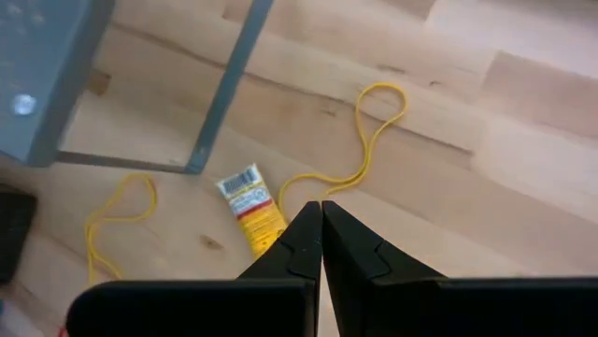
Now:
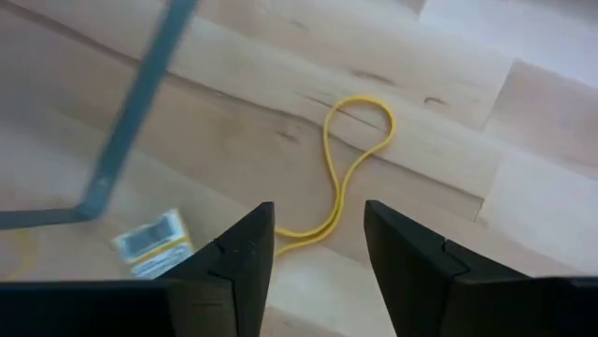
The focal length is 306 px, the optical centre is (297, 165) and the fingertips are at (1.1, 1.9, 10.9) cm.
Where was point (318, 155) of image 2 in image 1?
[351, 126]
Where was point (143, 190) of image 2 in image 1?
[231, 153]
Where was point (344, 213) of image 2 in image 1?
[371, 165]
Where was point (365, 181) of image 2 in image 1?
[386, 142]
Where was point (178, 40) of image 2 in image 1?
[253, 49]
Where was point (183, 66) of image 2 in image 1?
[254, 67]
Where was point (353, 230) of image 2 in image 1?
[379, 177]
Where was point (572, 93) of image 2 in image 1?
[545, 73]
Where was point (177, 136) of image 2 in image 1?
[252, 115]
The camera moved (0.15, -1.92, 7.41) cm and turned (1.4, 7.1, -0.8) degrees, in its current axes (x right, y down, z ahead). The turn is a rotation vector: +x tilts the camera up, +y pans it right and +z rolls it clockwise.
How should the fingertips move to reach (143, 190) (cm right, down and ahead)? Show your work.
In image 1: (231, 153)
Lens distortion: small
With the camera's turn undone = (231, 153) rotated by (-1.4, -7.1, 0.8) degrees = (190, 159)
Disparity in x = 190 - 143 = 47 px
Pixels from centre = 190 - 297 = -107 px
Depth = (focal length * move right - pixels from centre * move ahead) / disparity = (306 * 0.15 - (-107) * 7.41) / 47 = (45.9 - (-792.87)) / 47 = 838.77 / 47 = 17.8 cm
Right of the camera = (x - centre x) * depth / focal length = (143 - 297) * 17.8 / 306 = -9.0 cm
Down from the camera = (y - centre y) * depth / focal length = (190 - 165) * 17.8 / 306 = 1.5 cm
From the fingertips = (right, down, depth) - fingertips = (-9.0, 1.5, 17.8) - (1.1, 1.9, 10.9) = (-10.1, -0.4, 6.9) cm
Between the fingers? no
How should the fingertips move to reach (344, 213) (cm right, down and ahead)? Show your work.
In image 1: (371, 165)
Lens distortion: small
With the camera's turn undone = (371, 165) rotated by (-1.4, -7.1, 0.8) degrees = (332, 173)
Disparity in y = 173 - 213 = -40 px
Pixels from centre = 173 - 165 = 8 px
Depth = (focal length * move down - pixels from centre * move ahead) / disparity = (306 * (-1.92) - 8 * 7.41) / (-40) = (-587.52 - 59.28) / (-40) = -646.8 / (-40) = 16.2 cm
Right of the camera = (x - centre x) * depth / focal length = (344 - 297) * 16.2 / 306 = 2.5 cm
Down from the camera = (y - centre y) * depth / focal length = (213 - 165) * 16.2 / 306 = 2.5 cm
From the fingertips = (right, down, depth) - fingertips = (2.5, 2.5, 16.2) - (1.1, 1.9, 10.9) = (1.4, 0.6, 5.3) cm
Between the fingers? no
